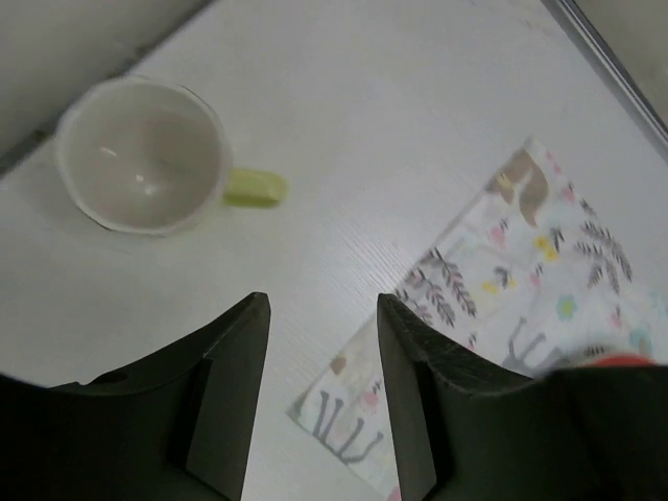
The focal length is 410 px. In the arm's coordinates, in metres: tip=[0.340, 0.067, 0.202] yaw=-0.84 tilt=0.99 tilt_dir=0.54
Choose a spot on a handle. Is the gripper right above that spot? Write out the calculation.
Handle: pixel (252, 188)
Going straight down, the gripper lands at: (266, 292)
Gap right in the picture ≈ -0.019 m
Gap up in the picture ≈ 0.060 m
Picture right, in the arm's axes = (cos(yaw), sin(yaw)) = (cos(-0.84), sin(-0.84)) = (0.667, -0.745)
Picture up, in the arm's axes = (-sin(yaw), cos(yaw)) = (0.745, 0.667)
Move = gap right × picture right + gap up × picture up = -0.019 × (0.667, -0.745) + 0.060 × (0.745, 0.667) = (0.032, 0.054) m
New position = tip + move = (0.340, 0.067) + (0.032, 0.054) = (0.372, 0.121) m
Length of the move = √(0.032² + 0.054²) = 0.063 m
Lined up (within 0.02 m)? 0.063 ≥ 0.02, so no
